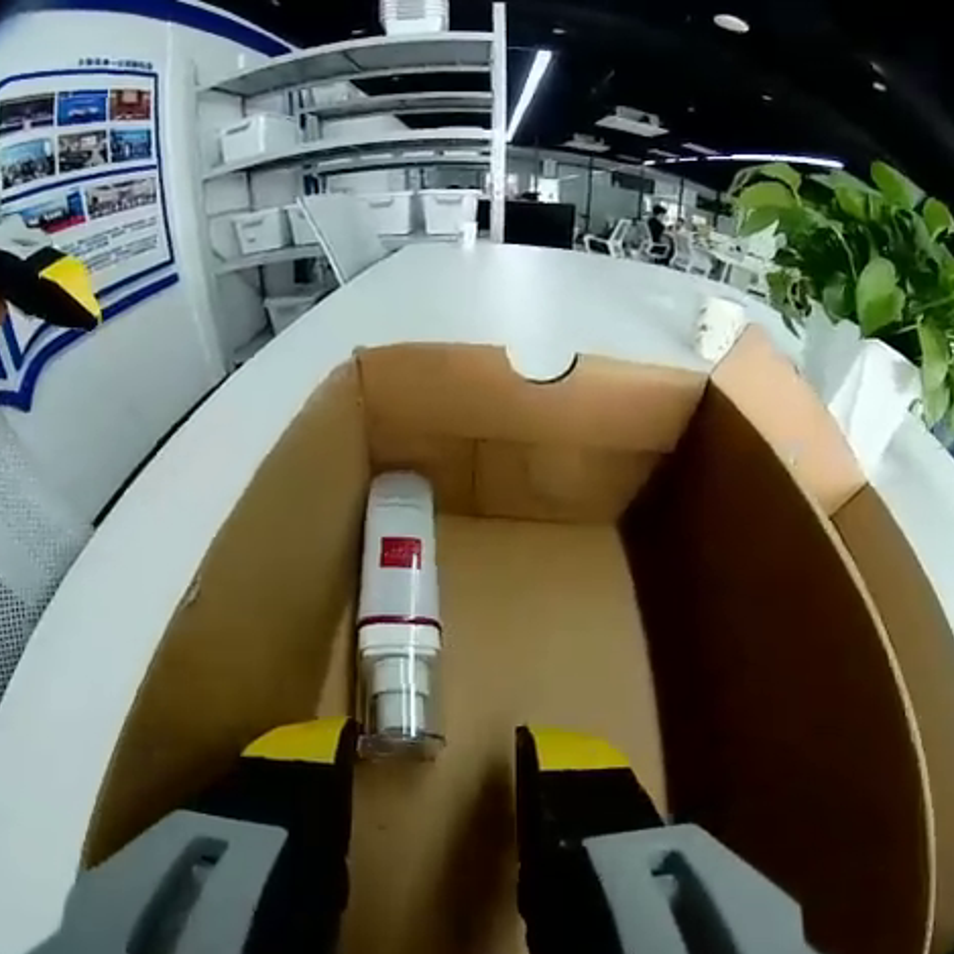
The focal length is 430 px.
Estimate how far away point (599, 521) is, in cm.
21.0
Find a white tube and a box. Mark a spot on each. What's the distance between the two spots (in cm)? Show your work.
White tube: pixel (401, 584), depth: about 14.2 cm
Box: pixel (682, 580), depth: about 15.9 cm
Gap across the image: about 11.5 cm
Depth gap = 15.9 - 14.2 = 1.7 cm
Distance = sqrt(gap across the image^2 + depth gap^2) = sqrt(11.5^2 + 1.7^2) = 11.6 cm
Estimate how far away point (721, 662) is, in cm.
12.2
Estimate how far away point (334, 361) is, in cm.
38.1
